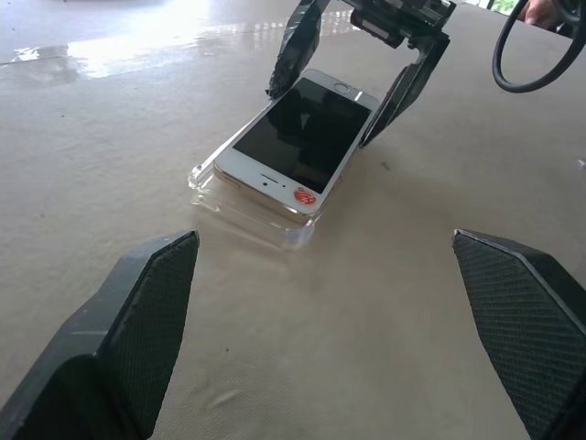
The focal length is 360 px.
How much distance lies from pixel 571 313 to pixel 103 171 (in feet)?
0.569

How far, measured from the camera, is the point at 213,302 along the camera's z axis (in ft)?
0.427

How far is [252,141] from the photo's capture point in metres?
0.185

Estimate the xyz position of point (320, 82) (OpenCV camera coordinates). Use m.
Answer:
(0.018, -0.093, 0.240)

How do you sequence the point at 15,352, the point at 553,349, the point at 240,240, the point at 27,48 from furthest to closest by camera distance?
1. the point at 27,48
2. the point at 240,240
3. the point at 15,352
4. the point at 553,349

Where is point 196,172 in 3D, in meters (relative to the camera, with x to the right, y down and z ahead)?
(-0.047, -0.024, 0.176)

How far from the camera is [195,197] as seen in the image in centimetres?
16.6

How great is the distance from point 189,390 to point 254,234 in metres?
0.070

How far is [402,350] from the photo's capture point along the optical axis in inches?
5.05

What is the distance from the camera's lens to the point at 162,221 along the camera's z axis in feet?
0.495

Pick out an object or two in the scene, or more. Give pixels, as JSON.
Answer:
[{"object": "clear plastic phone case", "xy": [248, 206]}]

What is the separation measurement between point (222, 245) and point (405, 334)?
3.14 inches

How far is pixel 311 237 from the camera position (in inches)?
6.39

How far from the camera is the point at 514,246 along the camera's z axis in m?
0.080

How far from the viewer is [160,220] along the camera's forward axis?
5.93 inches

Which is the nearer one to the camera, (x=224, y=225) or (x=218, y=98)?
(x=224, y=225)

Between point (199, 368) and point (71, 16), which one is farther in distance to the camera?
point (71, 16)

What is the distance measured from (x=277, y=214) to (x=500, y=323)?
107mm
